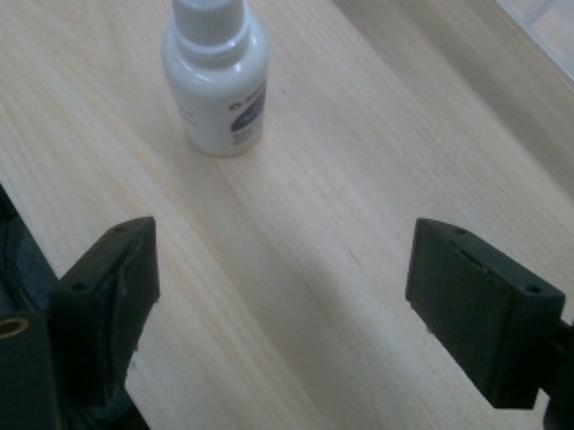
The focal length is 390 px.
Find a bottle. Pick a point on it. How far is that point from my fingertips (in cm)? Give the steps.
Where the fingertips would meet: pixel (277, 237), depth ≈ 11.2 cm
Bottle: pixel (216, 81), depth ≈ 10.3 cm
Forward = object depth - fingertip depth = 10.3 - 11.2 = -0.9 cm
Right of the fingertips ≈ -1.7 cm
Down from the fingertips ≈ -4.2 cm
Straight-line distance = √(forward² + right² + down²) = √((-0.9)² + (-1.7)² + (-4.2)²) = 4.6 cm
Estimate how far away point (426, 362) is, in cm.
13.9
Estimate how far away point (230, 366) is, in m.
0.137
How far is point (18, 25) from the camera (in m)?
0.162
